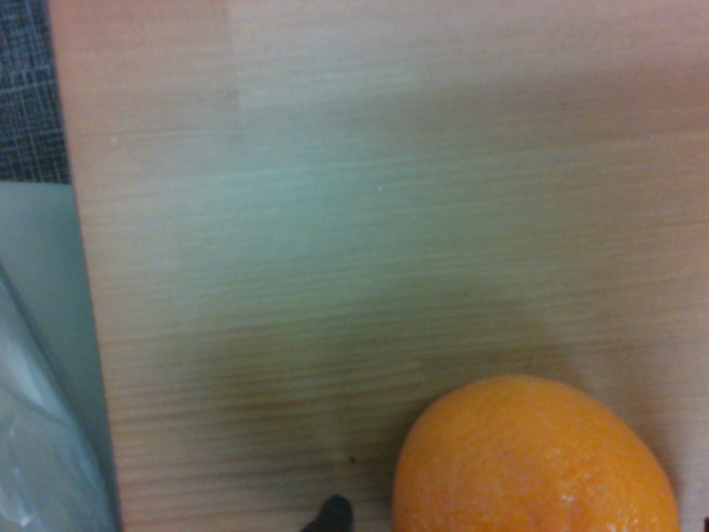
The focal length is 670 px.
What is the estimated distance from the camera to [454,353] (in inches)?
5.30

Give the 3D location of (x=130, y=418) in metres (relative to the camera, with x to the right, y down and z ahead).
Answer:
(-0.046, 0.033, 0.139)

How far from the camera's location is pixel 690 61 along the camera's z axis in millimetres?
127

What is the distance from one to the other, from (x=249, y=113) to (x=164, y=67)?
0.02m

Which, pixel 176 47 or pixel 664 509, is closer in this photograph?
pixel 664 509

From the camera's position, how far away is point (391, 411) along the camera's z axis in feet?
0.45

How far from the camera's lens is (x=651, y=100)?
0.13m

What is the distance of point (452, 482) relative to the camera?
106 mm

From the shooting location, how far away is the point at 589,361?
134 mm

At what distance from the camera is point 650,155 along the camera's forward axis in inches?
5.09

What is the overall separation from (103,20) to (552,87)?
0.283ft

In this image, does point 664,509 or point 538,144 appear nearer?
point 664,509

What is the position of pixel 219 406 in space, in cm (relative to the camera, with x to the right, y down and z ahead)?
(-2.8, 3.0, 13.8)

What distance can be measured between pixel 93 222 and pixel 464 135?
75 millimetres

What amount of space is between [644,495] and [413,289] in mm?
54

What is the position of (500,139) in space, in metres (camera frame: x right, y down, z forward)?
(0.028, -0.023, 0.130)

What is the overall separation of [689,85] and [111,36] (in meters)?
0.11

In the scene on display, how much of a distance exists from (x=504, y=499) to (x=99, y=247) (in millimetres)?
89

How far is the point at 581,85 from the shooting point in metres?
0.13

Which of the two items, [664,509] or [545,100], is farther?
[545,100]

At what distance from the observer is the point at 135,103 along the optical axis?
0.428 feet
